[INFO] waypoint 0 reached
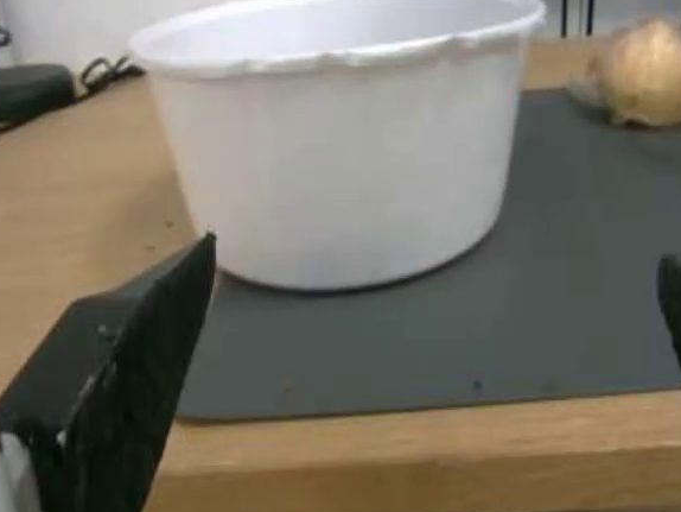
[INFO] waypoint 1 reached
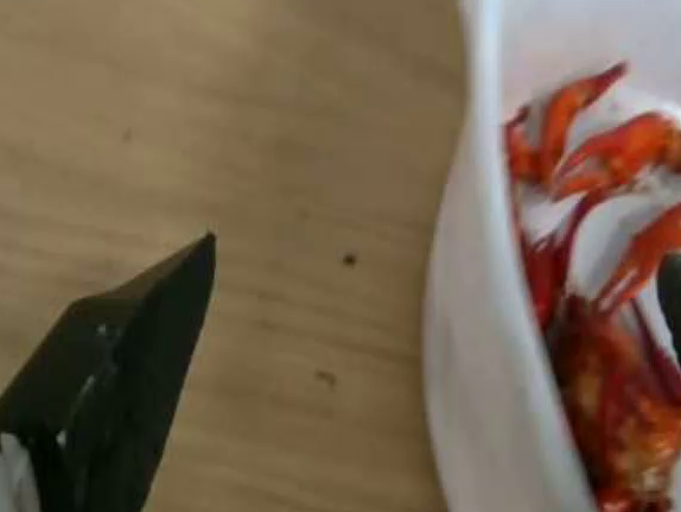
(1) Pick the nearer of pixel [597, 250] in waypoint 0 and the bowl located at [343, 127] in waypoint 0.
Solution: the bowl located at [343, 127] in waypoint 0
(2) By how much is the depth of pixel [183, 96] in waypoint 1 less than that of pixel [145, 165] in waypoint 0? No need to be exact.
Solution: 304 mm
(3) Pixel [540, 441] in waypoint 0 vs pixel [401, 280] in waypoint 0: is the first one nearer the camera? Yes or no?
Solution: yes
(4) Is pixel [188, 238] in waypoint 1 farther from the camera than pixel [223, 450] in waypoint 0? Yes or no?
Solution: no
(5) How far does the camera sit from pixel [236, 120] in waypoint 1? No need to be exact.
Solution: 193 mm
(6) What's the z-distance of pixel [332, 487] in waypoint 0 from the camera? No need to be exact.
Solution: 215 mm
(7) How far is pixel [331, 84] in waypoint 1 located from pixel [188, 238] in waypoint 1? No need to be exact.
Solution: 65 mm
